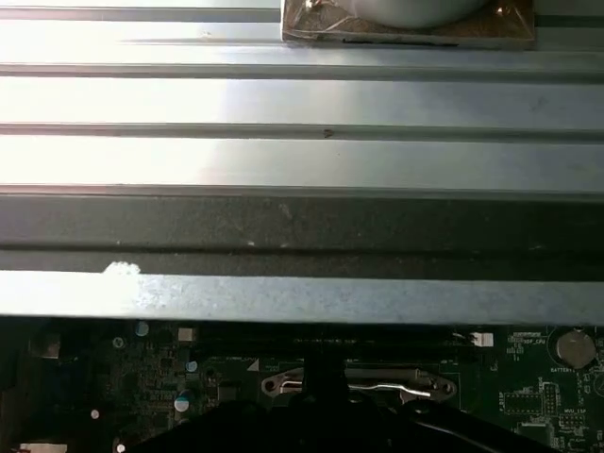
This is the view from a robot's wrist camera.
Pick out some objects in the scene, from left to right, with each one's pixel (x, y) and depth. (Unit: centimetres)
- white object: [181, 405], 19.0 cm
- white object: [184, 334], 18.4 cm
- white object: [192, 366], 19.3 cm
- white object: [479, 339], 18.3 cm
- green circuit board: [517, 380], 19.8 cm

